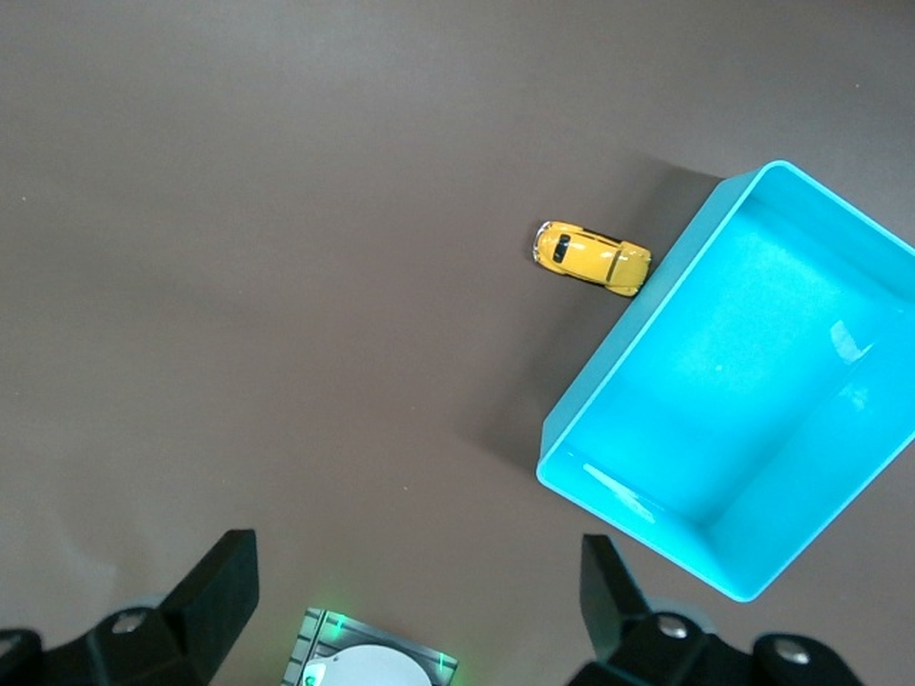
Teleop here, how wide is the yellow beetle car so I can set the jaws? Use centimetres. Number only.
4.1
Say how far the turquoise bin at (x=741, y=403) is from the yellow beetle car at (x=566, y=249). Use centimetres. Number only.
24.5
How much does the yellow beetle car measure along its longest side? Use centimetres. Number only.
10.8
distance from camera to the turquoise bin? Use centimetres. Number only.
56.1
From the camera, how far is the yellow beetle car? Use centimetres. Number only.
50.6
